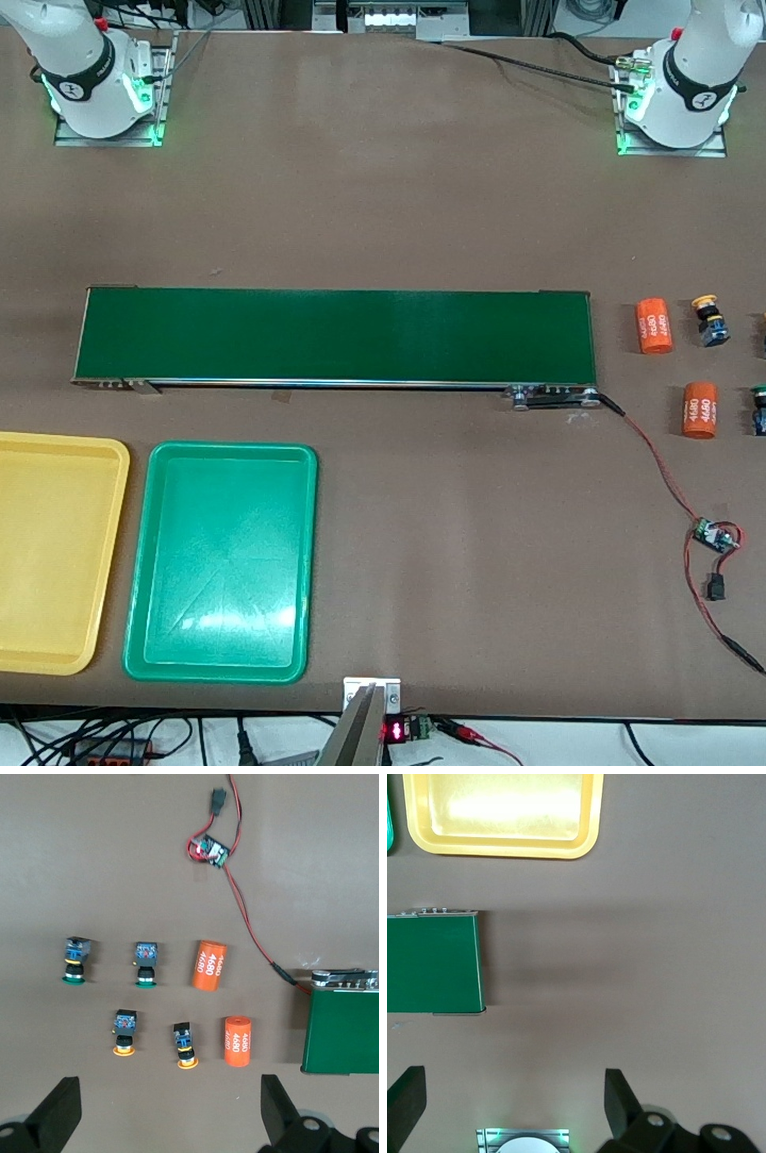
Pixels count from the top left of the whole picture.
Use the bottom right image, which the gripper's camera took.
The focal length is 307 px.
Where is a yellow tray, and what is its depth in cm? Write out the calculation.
Pixel: (504, 813)
Endpoints: (407, 817), (599, 817)
Apparent size = 599 - 407 = 192 px
Real size ~ 26.6 cm
Depth = focal length * real size / apparent size = 307 * 26.6 / 192 = 42.5 cm
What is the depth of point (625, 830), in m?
0.440
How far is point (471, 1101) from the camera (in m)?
0.624
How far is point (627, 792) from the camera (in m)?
0.423
